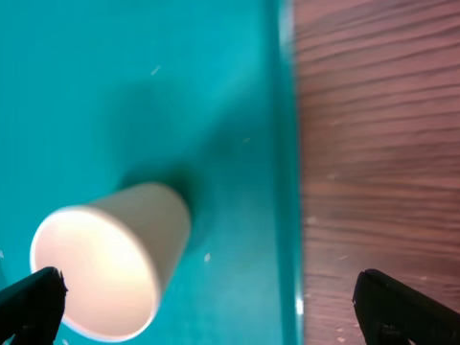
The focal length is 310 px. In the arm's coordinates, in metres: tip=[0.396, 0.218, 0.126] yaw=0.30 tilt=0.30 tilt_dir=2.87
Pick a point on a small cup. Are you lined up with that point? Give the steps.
Small cup: at (95, 231)
Spot straight below the gripper: (256, 174)
Gap right in the image ≈ -0.072 m
Gap up in the image ≈ -0.014 m
Image right, in the arm's axes = (cos(yaw), sin(yaw)) = (cos(0.30), sin(0.30)) = (0.955, 0.296)
Image up, in the arm's axes = (-sin(yaw), cos(yaw)) = (-0.296, 0.955)
Move = gap right × image right + gap up × image up = -0.072 × (0.955, 0.296) + (-0.014) × (-0.296, 0.955) = (-0.065, -0.035) m
New position = tip + move = (0.396, 0.218) + (-0.065, -0.035) = (0.331, 0.183) m
Distance to move = √((-0.065)² + (-0.035)²) = 0.074 m
Lined up (within 0.02 m)? 0.074 ≥ 0.02, so no
